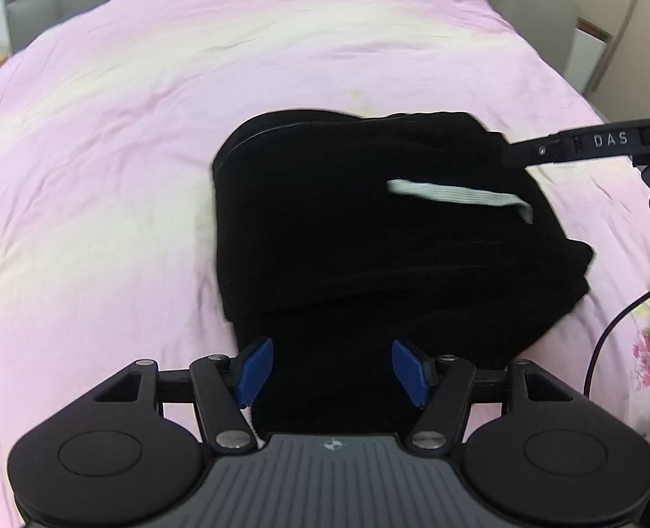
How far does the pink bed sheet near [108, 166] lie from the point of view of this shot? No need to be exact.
34 cm

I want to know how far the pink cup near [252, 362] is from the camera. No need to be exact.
no pink cup in this image

